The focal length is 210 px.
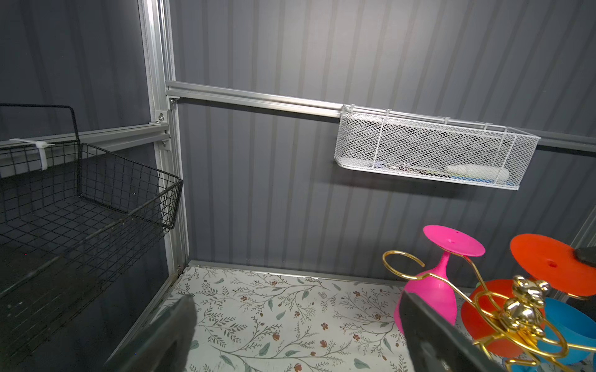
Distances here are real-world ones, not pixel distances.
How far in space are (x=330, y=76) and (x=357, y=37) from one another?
0.092 m

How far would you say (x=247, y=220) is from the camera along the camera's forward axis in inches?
24.66

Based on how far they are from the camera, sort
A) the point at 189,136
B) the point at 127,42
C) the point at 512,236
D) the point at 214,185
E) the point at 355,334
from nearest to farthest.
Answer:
1. the point at 127,42
2. the point at 355,334
3. the point at 189,136
4. the point at 214,185
5. the point at 512,236

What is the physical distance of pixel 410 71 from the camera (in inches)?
19.22

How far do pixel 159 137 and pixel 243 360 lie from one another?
19.17 inches

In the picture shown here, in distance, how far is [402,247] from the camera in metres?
0.650

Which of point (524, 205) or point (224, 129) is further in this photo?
point (524, 205)

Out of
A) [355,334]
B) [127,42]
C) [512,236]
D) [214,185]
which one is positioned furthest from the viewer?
[512,236]

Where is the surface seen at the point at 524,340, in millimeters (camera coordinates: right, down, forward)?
(213, 135, 195)

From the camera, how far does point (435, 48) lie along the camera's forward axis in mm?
471

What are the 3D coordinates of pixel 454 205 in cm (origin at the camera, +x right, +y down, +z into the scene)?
(45.0, 5.3, 60.0)

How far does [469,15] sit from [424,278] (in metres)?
0.525

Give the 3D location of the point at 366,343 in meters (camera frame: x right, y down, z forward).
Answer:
(0.154, 0.334, 0.473)

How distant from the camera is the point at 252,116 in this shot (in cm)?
52.8

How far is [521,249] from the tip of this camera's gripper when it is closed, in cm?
35.7

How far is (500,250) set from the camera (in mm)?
647

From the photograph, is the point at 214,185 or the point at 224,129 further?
the point at 214,185

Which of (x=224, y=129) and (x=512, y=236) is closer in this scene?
(x=224, y=129)

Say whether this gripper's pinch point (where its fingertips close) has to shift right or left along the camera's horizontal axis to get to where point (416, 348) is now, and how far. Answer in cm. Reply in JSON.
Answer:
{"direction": "right", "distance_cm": 4.8}

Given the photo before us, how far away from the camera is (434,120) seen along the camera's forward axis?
503 millimetres

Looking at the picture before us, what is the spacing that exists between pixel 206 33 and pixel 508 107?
740 mm

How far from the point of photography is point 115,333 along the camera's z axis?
0.444 m

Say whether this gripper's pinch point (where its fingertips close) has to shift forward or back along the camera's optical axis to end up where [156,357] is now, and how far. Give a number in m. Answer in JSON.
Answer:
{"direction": "back", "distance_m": 0.025}

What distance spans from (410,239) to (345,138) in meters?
0.403

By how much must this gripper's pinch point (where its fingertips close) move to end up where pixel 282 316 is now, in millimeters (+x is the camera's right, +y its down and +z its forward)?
(-38, 248, 416)

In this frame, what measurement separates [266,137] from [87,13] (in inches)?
14.02

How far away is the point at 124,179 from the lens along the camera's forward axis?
0.427 m
